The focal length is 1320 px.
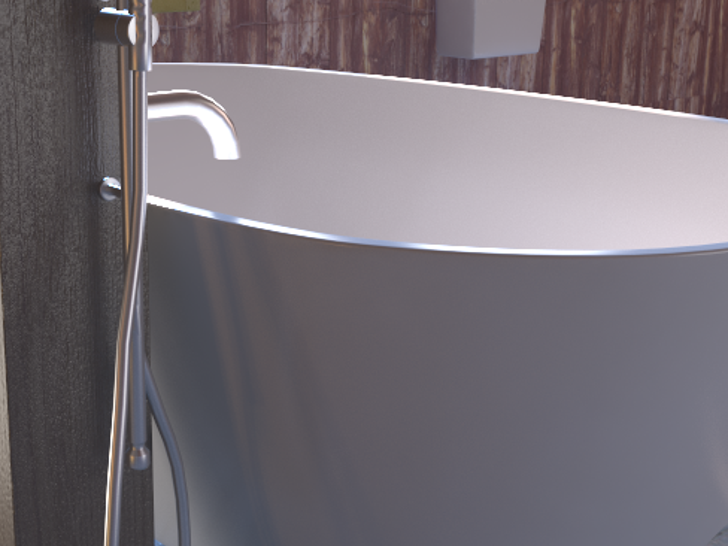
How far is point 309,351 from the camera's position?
1.56 m

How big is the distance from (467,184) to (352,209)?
0.30 metres

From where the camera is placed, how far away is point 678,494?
1.72 metres

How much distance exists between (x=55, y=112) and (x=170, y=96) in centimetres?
26

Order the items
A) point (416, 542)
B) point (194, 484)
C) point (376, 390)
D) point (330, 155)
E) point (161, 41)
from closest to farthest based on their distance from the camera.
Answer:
1. point (376, 390)
2. point (416, 542)
3. point (194, 484)
4. point (330, 155)
5. point (161, 41)

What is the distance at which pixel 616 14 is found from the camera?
491 cm

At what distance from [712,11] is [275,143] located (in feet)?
9.41

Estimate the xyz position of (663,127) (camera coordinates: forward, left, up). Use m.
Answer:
(2.43, -0.54, 0.26)

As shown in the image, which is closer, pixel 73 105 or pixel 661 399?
pixel 73 105

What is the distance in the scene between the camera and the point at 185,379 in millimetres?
1740

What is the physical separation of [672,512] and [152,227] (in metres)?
0.76

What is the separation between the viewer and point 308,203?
298 centimetres

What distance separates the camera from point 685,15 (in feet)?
17.0

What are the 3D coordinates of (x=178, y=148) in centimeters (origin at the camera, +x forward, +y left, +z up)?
(307, 43, 29)

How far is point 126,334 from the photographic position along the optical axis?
55.4 inches

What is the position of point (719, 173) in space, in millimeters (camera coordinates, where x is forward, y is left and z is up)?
(2334, -616, 173)

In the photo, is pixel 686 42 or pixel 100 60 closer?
pixel 100 60

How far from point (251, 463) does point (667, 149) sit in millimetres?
1089

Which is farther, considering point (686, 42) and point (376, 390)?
point (686, 42)

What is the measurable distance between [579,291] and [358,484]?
0.39m

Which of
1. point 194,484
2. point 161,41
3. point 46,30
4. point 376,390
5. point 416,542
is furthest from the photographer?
point 161,41

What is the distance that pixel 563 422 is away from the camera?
60.9 inches

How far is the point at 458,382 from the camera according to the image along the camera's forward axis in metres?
1.52
